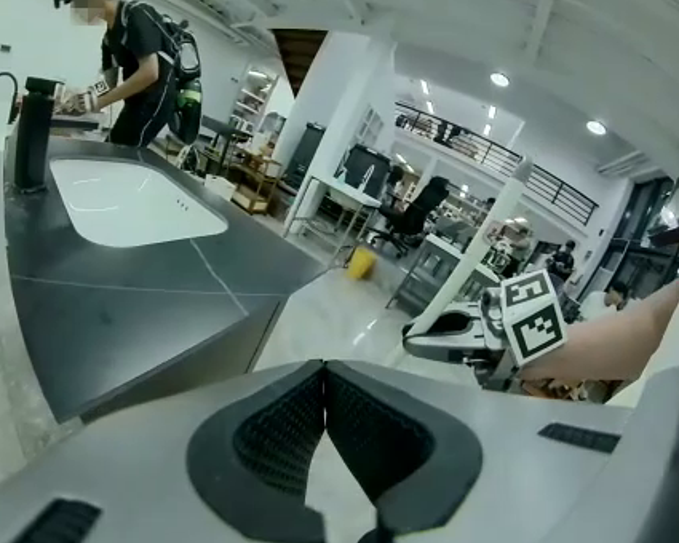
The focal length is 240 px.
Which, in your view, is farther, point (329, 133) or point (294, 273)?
point (329, 133)

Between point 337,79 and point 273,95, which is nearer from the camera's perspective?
point 337,79

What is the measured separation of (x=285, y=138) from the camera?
2.829 m

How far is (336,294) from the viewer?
204.0 cm

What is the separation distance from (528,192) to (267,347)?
667.4 centimetres

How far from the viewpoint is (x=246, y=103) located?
4.070 m

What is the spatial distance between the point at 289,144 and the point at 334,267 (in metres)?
1.781

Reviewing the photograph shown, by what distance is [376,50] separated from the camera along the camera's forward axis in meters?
2.023

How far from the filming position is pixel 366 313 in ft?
6.594

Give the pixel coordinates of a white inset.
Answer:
[139, 211]

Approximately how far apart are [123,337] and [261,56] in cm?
578.7

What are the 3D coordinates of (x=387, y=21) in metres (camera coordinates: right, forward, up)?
(0.608, 1.878, 2.769)

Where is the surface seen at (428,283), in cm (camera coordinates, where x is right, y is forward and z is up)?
(91.8, 244.3, -13.2)

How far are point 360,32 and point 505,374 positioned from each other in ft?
11.256

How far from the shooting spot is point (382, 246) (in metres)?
2.962

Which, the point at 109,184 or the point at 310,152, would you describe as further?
the point at 310,152

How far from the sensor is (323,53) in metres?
2.409

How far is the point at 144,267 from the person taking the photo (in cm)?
24.7
